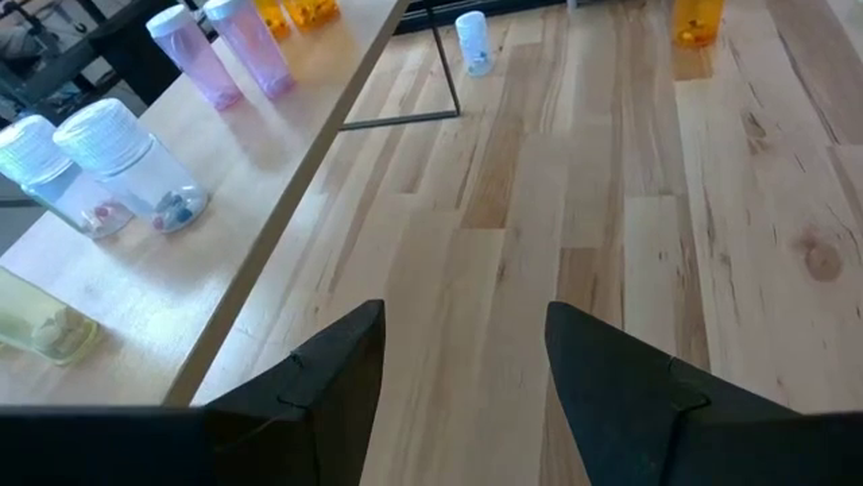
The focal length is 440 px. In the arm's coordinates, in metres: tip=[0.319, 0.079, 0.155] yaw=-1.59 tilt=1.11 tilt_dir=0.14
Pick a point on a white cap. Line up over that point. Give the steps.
White cap: pixel (103, 137)
Where the gripper would land: below the image
Offset right in the image ≈ -0.147 m
Offset up in the image ≈ 0.097 m
Image right, in the arm's axes = (cos(yaw), sin(yaw)) = (cos(-1.59), sin(-1.59)) = (-0.019, -1.000)
Image up, in the arm's axes = (-sin(yaw), cos(yaw)) = (1.000, -0.019)
Move = offset right × image right + offset up × image up = -0.147 × (-0.019, -1.000) + 0.097 × (1.000, -0.019) = (0.100, 0.145) m
Target = tip + move = (0.319, 0.079) + (0.100, 0.145) = (0.419, 0.224) m
Length of the move = √(0.100² + 0.145²) = 0.176 m
Lined up before the move (within 0.02 m)? 0.176 ≥ 0.02, so no
